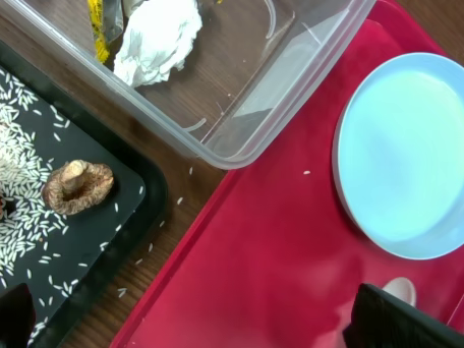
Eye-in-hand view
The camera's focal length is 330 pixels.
> In the direction the gripper is pointing, how far off is the black tray seen at (101, 147) in inches? Just the number.
6.3
> How much more must the gripper move forward for its fingers to be level with the pale blue plate seen at (417, 149) in inches? Just the number.
9.0
> What is the lateral distance, with direction, from the gripper tips to the pale blue plate seen at (417, 149) in inches? Just the number. Use signs: + is right.
8.4
> Does reaching the black tray seen at (101, 147) mean moving the hand left or right?
left
